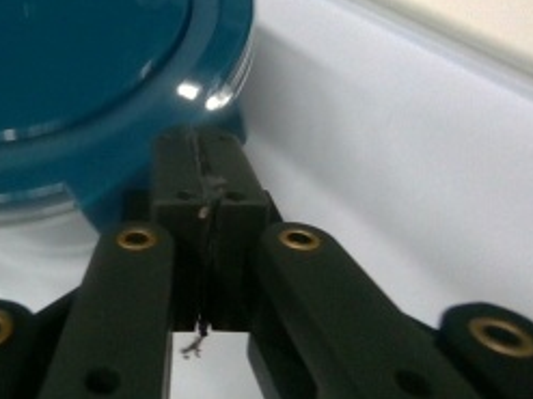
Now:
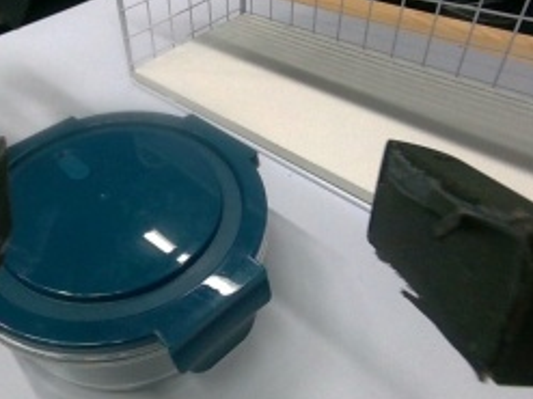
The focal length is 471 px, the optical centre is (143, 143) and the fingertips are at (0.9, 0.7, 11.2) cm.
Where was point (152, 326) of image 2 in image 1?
[62, 177]
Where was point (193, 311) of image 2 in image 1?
[117, 155]
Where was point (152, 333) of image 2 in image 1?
[60, 186]
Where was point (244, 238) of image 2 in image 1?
[213, 58]
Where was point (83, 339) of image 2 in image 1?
out of view
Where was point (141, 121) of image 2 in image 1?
out of view
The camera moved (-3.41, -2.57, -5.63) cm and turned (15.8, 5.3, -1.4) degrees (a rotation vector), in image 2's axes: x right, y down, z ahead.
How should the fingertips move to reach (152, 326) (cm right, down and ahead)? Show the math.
Same point in image 1: (62, 177)
Lens distortion: small
Corrected for the turn = (62, 177) rotated by (-15.8, -5.3, 1.4) degrees = (7, 313)
Parallax in x = 7 - 152 = -145 px
Pixels from centre = 7 - 143 = -136 px
Depth = (focal length · move right - pixels from centre · move ahead) / parallax = (471 · (-3.41) - (-136) · (-5.63)) / (-145) = (-1606.11 - 765.68) / (-145) = -2371.79 / (-145) = 16.4 cm
Right of the camera = (x - centre x) · depth / focal length = (152 - 143) · 16.4 / 471 = 0.3 cm
Down from the camera = (y - centre y) · depth / focal length = (326 - 143) · 16.4 / 471 = 6.4 cm
Offset = (right, down, depth) - fingertips = (0.3, 6.4, 16.4) - (0.9, 0.7, 11.2) = (-0.6, 5.7, 5.2) cm
Would closing now pinch that exact spot? no
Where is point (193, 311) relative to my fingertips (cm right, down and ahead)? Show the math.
Same point in image 1: (117, 155)
Lens distortion: small
Corrected for the turn = (117, 155) rotated by (-15.8, -5.3, 1.4) degrees = (68, 289)
Parallax in x = 68 - 193 = -125 px
Pixels from centre = 68 - 143 = -75 px
Depth = (focal length · move right - pixels from centre · move ahead) / parallax = (471 · (-3.41) - (-75) · (-5.63)) / (-125) = (-1606.11 - 422.25) / (-125) = -2028.36 / (-125) = 16.2 cm
Right of the camera = (x - centre x) · depth / focal length = (193 - 143) · 16.2 / 471 = 1.7 cm
Down from the camera = (y - centre y) · depth / focal length = (311 - 143) · 16.2 / 471 = 5.8 cm
Offset = (right, down, depth) - fingertips = (1.7, 5.8, 16.2) - (0.9, 0.7, 11.2) = (0.8, 5.1, 5.0) cm
Would closing now pinch that exact spot? no
